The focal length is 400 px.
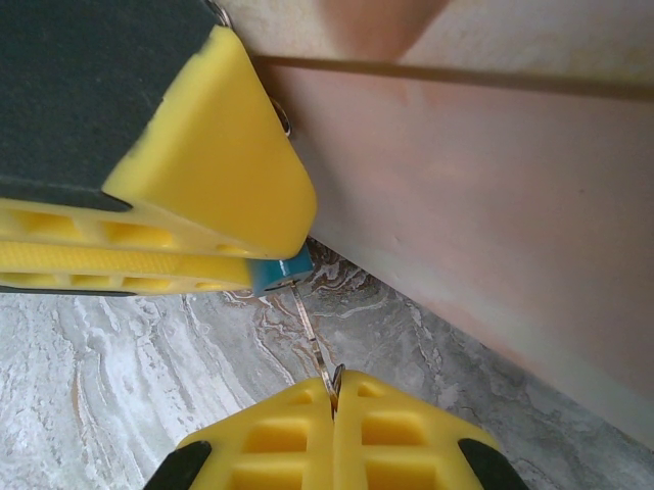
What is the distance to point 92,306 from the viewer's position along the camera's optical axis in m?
0.188

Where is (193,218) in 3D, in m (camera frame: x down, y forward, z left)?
(-0.004, 0.061, 0.021)

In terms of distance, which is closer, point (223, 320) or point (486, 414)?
point (486, 414)

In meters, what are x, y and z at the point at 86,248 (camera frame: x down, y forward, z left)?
(0.001, 0.071, 0.043)

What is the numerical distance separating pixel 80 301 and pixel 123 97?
6.66 inches

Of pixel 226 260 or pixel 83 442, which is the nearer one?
pixel 226 260

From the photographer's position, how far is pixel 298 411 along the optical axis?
73mm

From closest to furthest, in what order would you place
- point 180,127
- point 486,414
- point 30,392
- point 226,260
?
point 180,127, point 226,260, point 486,414, point 30,392

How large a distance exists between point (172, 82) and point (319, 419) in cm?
6.1

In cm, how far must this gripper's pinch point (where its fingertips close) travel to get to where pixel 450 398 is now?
6.5

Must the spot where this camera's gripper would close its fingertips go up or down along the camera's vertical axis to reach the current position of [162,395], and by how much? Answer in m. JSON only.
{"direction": "down", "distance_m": 0.025}

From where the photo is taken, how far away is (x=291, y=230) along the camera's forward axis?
87mm

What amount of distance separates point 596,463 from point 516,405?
0.086ft

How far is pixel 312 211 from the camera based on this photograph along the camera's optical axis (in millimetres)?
96

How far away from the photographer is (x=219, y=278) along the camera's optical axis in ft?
0.284

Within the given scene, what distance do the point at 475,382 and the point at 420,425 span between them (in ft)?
0.271

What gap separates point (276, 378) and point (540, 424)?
9.4 centimetres

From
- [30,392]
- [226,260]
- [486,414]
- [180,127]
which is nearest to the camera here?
[180,127]

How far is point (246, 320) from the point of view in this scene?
0.558ft

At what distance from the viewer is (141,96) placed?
0.058 m

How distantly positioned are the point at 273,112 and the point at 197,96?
0.060ft

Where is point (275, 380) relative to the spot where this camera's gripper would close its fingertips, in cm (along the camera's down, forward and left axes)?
(1.7, 6.1, 2.2)

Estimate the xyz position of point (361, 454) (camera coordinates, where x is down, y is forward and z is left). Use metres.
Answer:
(0.032, 0.060, -0.005)

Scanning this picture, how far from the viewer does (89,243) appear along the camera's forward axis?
0.063 metres

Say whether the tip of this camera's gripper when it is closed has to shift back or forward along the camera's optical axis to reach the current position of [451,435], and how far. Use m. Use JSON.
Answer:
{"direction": "back", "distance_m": 0.029}

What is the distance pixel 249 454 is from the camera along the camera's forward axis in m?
0.060
